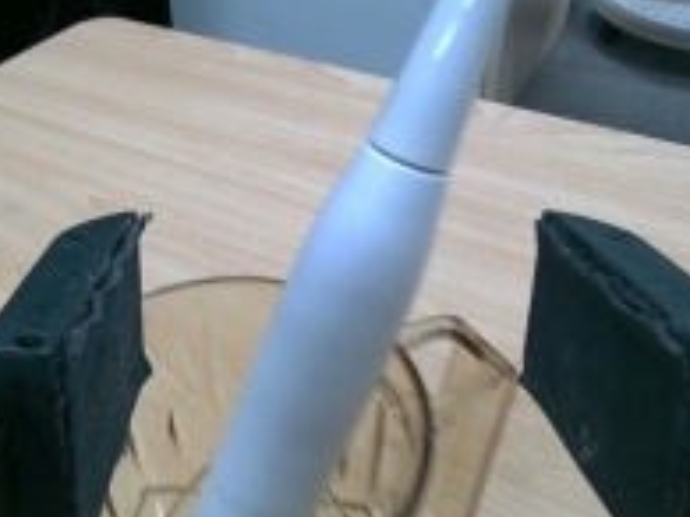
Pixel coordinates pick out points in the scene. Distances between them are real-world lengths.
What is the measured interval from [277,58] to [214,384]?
33.7 cm

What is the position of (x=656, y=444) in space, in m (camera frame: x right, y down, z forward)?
(0.030, 0.018, 0.079)

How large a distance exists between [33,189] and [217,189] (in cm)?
9.1

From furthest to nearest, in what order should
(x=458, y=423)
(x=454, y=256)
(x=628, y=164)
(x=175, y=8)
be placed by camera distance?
(x=175, y=8), (x=628, y=164), (x=454, y=256), (x=458, y=423)

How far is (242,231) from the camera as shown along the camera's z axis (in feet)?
1.127

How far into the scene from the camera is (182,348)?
0.177 meters

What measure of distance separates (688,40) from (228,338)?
5.919ft

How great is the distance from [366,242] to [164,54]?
1.291 ft

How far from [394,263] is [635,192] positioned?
27.2cm

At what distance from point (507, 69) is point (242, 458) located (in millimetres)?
1467

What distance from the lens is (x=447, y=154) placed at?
13.2cm

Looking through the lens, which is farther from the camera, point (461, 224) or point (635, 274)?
point (461, 224)

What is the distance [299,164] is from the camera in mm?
388

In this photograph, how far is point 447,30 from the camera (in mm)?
127

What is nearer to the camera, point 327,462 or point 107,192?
point 327,462

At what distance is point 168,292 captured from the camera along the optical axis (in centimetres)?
16.8

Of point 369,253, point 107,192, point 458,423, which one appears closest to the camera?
point 369,253

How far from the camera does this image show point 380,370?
0.485 ft

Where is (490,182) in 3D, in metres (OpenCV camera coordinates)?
(0.069, -0.037, 0.378)

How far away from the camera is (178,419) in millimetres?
189

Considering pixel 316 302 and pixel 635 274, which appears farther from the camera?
pixel 316 302

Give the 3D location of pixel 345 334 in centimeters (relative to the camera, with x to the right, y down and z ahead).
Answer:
(0.0, 1.3, 13.8)

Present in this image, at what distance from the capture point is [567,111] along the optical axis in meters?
1.620
